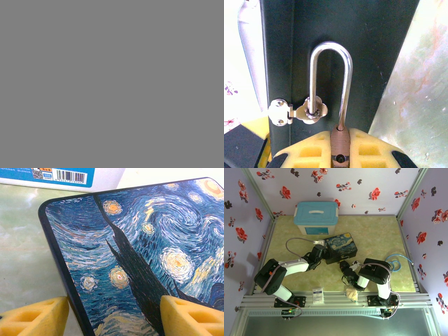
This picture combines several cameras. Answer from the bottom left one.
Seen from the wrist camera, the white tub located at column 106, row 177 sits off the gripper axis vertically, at 71 mm up.
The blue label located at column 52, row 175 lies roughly 190 mm from the fingertips.
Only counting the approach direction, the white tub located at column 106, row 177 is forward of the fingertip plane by 170 mm.
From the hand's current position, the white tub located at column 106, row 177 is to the left.
